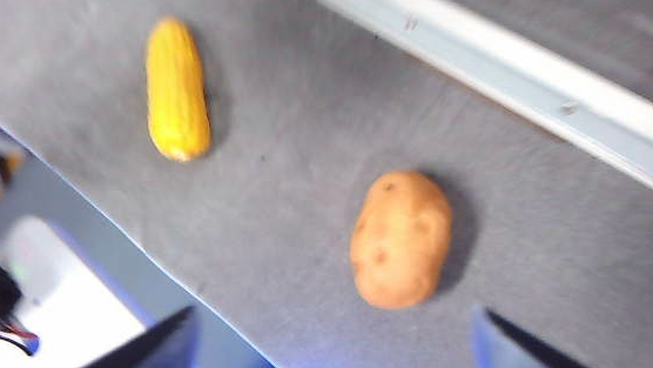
Should the end effector go left or right so it's aligned with the yellow corn cob?
left
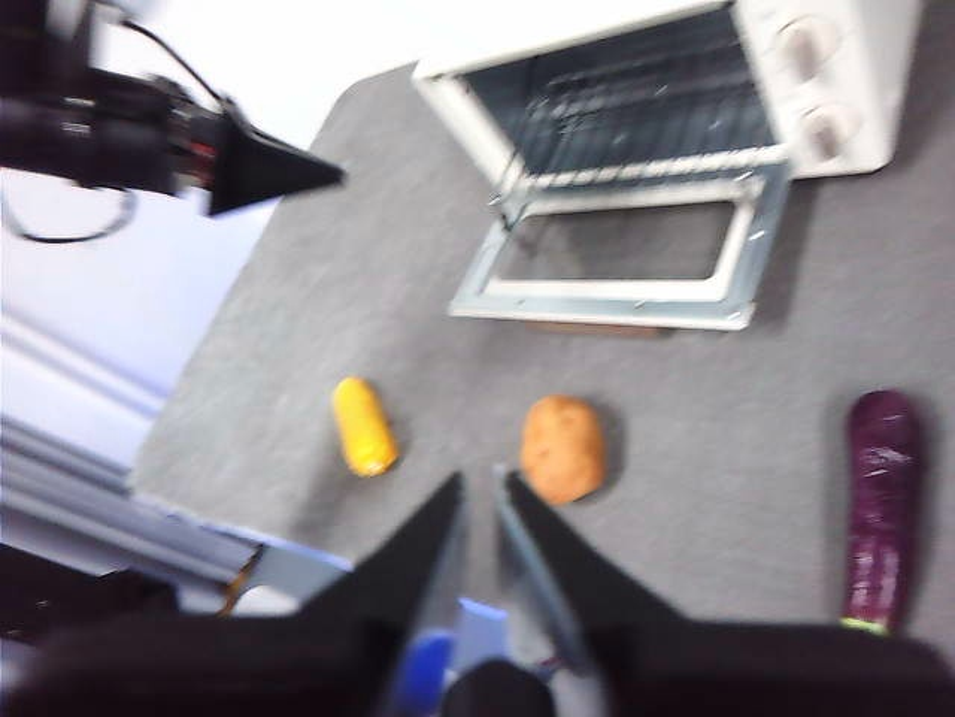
Should the end effector go left or right so it's aligned with the dark purple eggplant?
right
